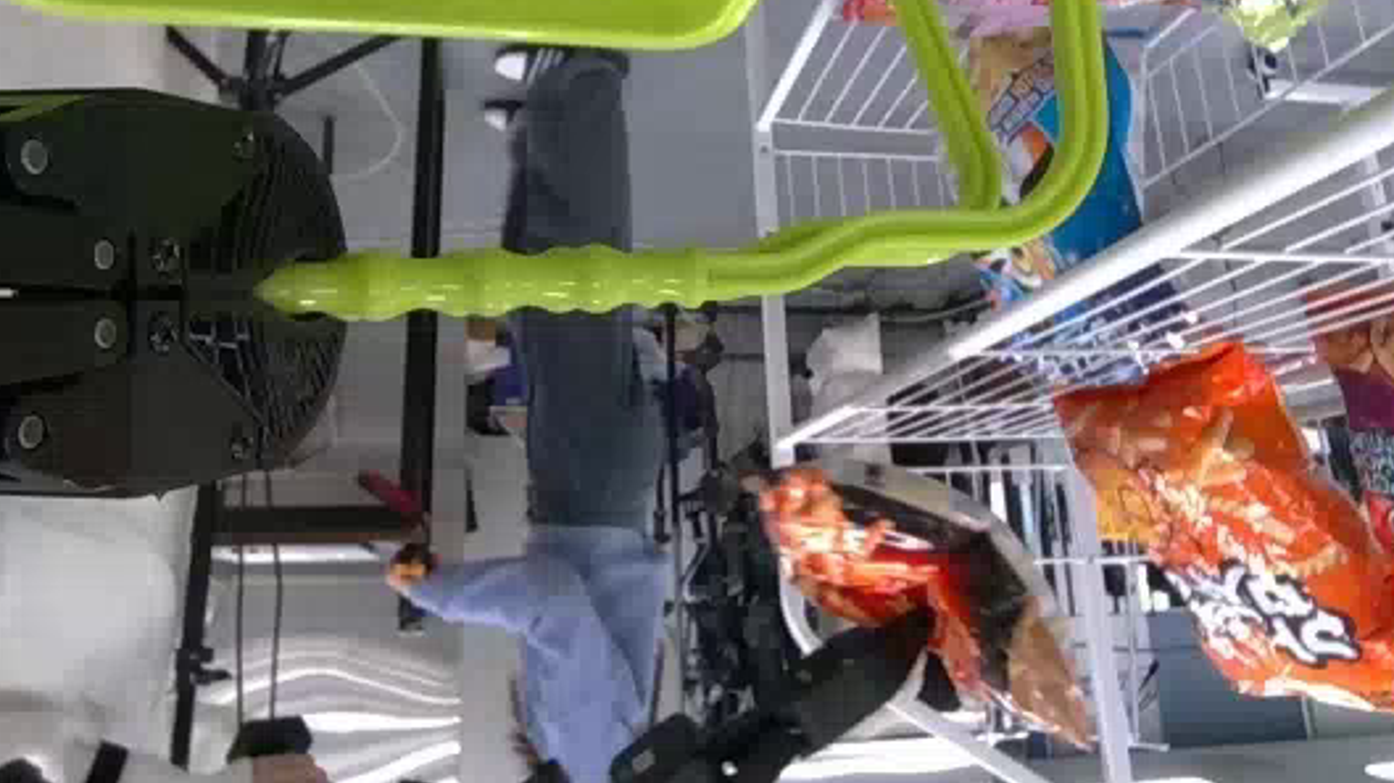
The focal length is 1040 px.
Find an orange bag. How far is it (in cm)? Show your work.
Location: (1189, 457)
Opposite edges: (1139, 385), (1359, 704)
Span in the image = √((1359 − 1139)² + (704 − 385)²) = 388 px
Real span ≈ 19.7 cm
Distance from the camera = focal length × real span / span in the image = 1040 × 19.7 / 388 = 52.8 cm
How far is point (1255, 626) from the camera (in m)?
0.559
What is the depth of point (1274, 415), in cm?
52.3
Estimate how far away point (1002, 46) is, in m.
0.700
